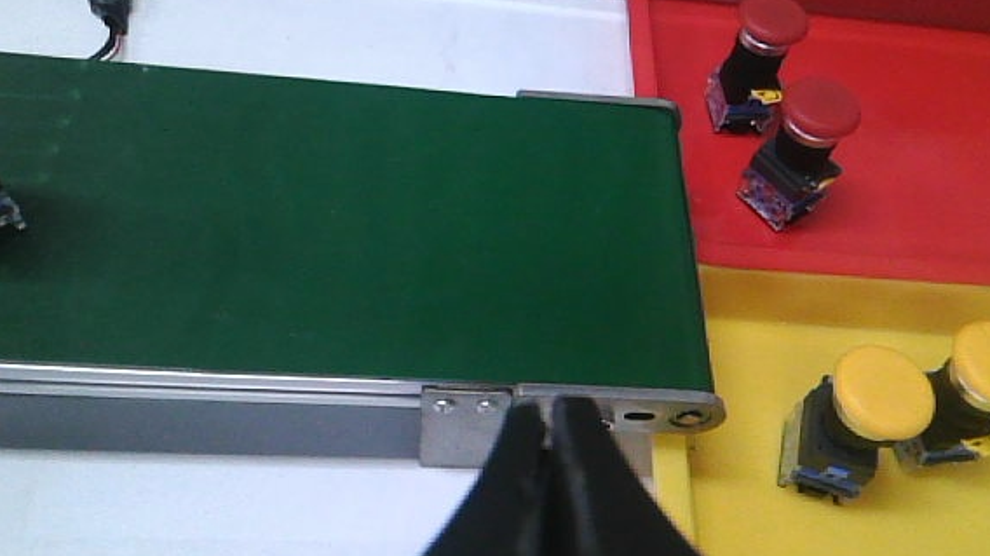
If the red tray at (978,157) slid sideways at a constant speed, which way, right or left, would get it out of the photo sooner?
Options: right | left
right
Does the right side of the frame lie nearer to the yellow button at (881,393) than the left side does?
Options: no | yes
yes
